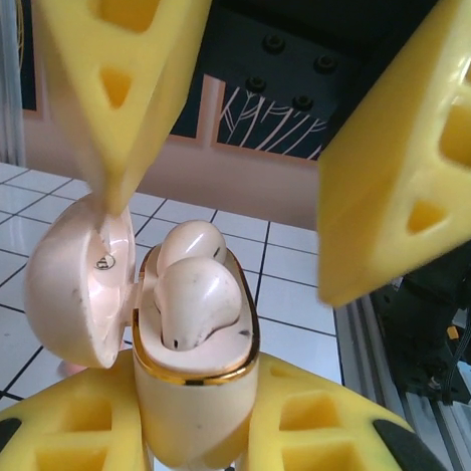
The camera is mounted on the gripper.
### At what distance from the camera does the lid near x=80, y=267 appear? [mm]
60 mm

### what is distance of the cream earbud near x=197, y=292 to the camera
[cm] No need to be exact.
6 cm

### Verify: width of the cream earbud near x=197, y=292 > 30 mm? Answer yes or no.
no

